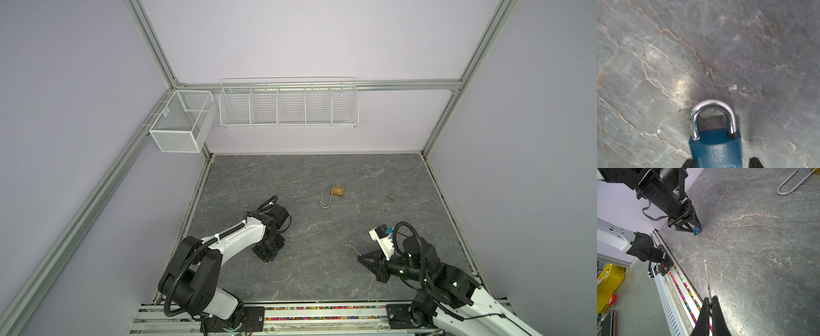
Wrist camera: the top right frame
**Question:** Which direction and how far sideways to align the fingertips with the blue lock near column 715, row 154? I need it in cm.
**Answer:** left by 0.2

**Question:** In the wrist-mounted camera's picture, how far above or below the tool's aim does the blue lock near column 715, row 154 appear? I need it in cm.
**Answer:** up by 1.1

